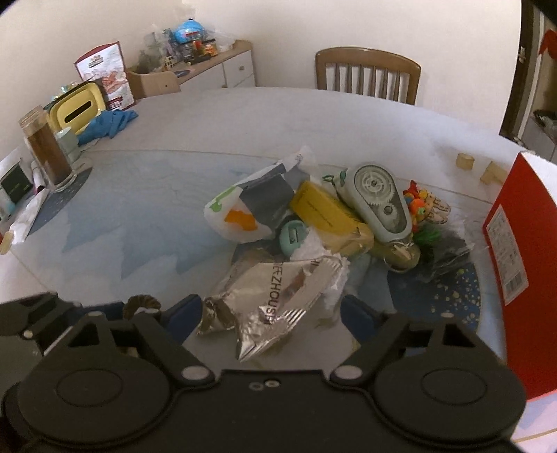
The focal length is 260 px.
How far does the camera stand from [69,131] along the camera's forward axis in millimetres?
417

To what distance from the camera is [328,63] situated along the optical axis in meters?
0.901

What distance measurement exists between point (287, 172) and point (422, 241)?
0.456 ft

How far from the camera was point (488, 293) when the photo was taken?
18.7 cm

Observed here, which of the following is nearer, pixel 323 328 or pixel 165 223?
pixel 323 328

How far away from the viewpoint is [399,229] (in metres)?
0.205

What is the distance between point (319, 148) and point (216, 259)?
0.727ft

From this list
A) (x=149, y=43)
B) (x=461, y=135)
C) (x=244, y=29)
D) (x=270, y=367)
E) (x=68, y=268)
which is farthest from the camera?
(x=244, y=29)

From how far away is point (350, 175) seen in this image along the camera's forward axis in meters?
0.226

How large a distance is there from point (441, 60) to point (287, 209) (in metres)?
1.162

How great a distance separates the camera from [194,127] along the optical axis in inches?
17.73

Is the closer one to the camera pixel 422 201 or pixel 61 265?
pixel 422 201

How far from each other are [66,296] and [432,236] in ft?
1.313

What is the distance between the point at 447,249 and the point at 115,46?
0.864 meters

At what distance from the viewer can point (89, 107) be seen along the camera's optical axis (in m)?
0.527

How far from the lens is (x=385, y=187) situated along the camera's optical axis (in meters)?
0.221

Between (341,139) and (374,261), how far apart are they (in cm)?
22.4

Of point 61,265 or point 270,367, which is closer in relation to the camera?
point 270,367

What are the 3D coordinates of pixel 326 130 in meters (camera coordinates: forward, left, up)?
(0.390, -0.085, 0.176)

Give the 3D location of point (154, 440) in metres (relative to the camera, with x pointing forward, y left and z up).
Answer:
(0.034, 0.022, -0.038)

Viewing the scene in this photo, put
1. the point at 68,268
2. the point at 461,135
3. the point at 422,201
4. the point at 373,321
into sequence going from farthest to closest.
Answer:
the point at 461,135
the point at 68,268
the point at 422,201
the point at 373,321

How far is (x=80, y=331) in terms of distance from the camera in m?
0.066

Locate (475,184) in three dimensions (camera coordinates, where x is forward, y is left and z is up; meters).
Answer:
(0.287, -0.293, 0.078)
